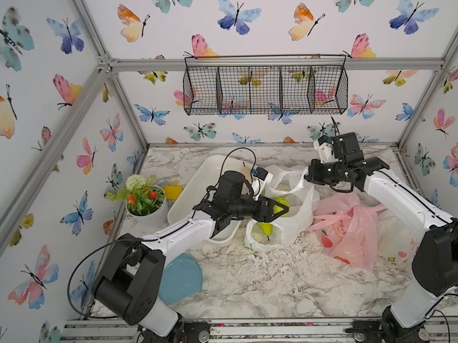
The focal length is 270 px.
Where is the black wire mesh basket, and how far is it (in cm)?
(206, 85), 99.8 cm
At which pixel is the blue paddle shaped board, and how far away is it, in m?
(188, 275), 0.862 m
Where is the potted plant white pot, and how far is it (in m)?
(142, 196), 0.856 m
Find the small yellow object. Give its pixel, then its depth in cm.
(171, 192), 110.2 cm
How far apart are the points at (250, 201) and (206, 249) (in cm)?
29.6
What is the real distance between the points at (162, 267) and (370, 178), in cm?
46.5
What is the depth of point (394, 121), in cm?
117.8
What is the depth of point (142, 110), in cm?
112.7
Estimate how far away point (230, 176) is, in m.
0.70
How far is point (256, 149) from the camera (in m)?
1.23
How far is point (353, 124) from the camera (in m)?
1.18
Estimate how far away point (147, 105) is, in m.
1.11
